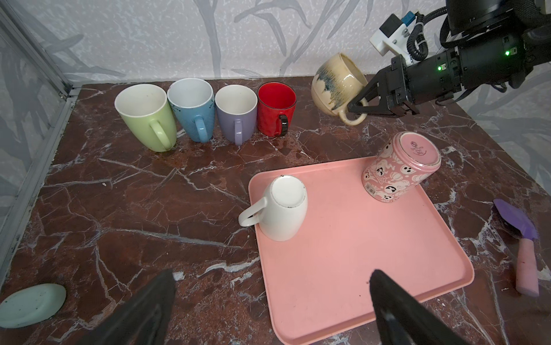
the depth at point (201, 321)?
a) 141 mm
b) 73 mm
c) 38 mm
d) 274 mm
d
Can you tell how far point (286, 76) is from the camera?
a) 932 mm
b) 647 mm
b
depth from camera for point (54, 83)
a) 469 mm
b) 1023 mm
c) 2231 mm
d) 4866 mm
a
Which is nearer in depth, point (223, 23) or point (226, 175)?
a) point (223, 23)
b) point (226, 175)
b
Distance of point (474, 289) from the lens?
a) 210 mm
b) 345 mm
b
Length of the straight line joining point (474, 289) and point (286, 76)?
a) 125 mm
b) 218 mm
c) 379 mm
d) 661 mm
d
Tell me the distance from the viewpoint to point (472, 172).
a) 1034 mm
b) 716 mm
c) 496 mm
d) 344 mm
c
